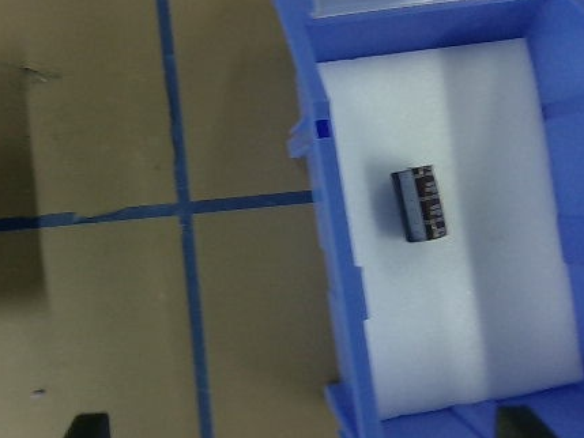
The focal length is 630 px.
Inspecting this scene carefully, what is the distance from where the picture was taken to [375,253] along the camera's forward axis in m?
0.482

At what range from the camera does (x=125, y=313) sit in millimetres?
476

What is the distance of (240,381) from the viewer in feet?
1.597

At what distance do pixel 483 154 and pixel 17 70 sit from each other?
0.362m

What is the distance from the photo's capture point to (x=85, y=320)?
47.3cm

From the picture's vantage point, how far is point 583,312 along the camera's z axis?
1.611 ft

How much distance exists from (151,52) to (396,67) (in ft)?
0.616

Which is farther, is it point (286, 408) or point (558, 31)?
point (286, 408)

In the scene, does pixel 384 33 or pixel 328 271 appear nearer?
pixel 384 33

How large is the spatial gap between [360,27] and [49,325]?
316 millimetres

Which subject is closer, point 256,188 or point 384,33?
point 384,33

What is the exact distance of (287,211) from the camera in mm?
484

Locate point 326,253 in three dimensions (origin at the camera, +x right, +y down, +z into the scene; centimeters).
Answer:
(2.6, 2.6, 48.7)

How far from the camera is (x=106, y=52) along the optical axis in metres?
0.467

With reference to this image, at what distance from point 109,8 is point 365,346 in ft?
1.023

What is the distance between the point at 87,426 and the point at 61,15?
405 millimetres

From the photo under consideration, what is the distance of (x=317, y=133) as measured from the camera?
1.177 feet

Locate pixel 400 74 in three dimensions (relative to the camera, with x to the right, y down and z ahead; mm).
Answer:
(83, -111, 481)

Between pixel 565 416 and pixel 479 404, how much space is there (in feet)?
0.196

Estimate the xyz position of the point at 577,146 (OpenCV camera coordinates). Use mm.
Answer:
(204, -52, 459)

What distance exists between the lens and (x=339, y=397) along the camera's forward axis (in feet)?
1.506
